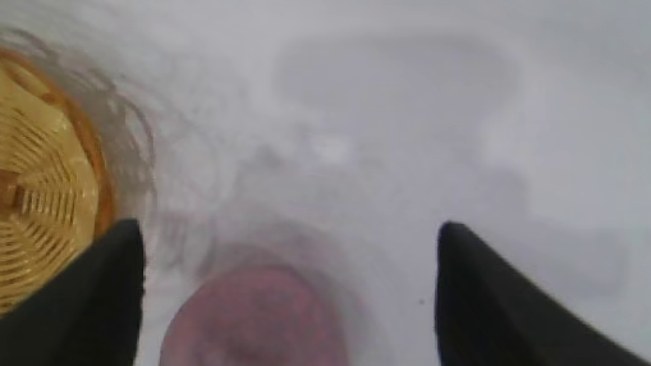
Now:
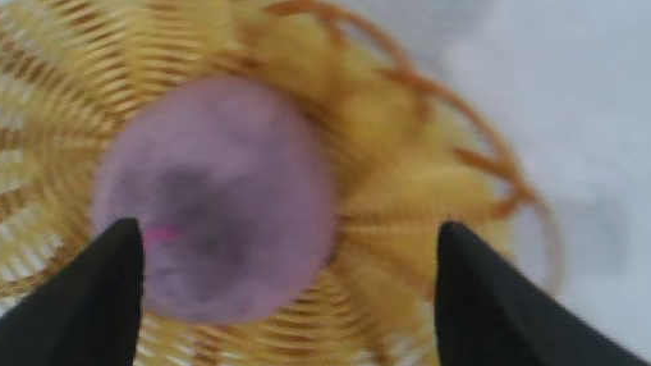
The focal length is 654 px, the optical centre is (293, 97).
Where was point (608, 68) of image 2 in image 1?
[195, 25]
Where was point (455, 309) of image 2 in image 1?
on the gripper
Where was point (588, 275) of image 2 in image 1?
[218, 181]
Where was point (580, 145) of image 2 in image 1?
[189, 84]
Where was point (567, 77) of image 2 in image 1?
[169, 38]
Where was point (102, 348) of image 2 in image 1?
on the gripper
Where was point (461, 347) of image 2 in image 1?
on the gripper
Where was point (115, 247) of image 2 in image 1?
on the gripper
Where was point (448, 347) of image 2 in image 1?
on the gripper
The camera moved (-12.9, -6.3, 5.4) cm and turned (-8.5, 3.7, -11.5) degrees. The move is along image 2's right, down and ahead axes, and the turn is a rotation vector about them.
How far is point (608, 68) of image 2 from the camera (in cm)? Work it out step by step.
Same point in image 1: (195, 25)
Lens distortion: small
Corrected for the turn = (195, 25) rotated by (8.5, -3.7, 11.5) degrees = (175, -100)
Parallax in x = 175 - 608 = -433 px
Pixels from centre = 175 - 293 = -118 px
Depth = (focal length * move right - pixels from centre * move ahead) / parallax = (654 * (-12.9) - (-118) * 5.4) / (-433) = (-8436.6 - (-637.2)) / (-433) = -7799.4 / (-433) = 18.0 cm
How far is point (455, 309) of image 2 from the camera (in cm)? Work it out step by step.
Same point in image 1: it moves with the camera, so can't triangulate
Depth by eye: about 10.9 cm
